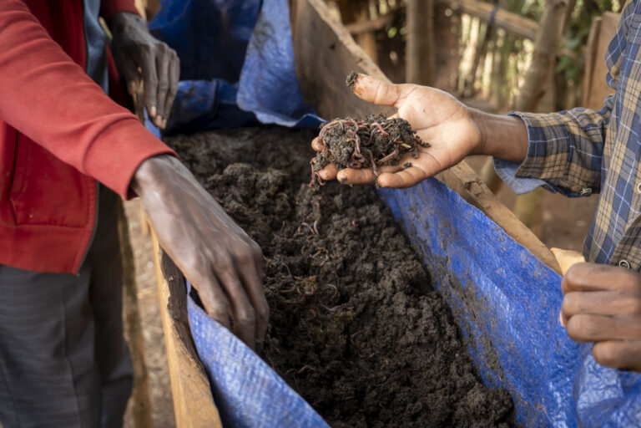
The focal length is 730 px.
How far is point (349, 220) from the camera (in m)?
0.886
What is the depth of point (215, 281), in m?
0.612
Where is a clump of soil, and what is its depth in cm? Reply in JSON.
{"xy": [364, 144], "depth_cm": 78.7}
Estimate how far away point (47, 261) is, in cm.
82.4
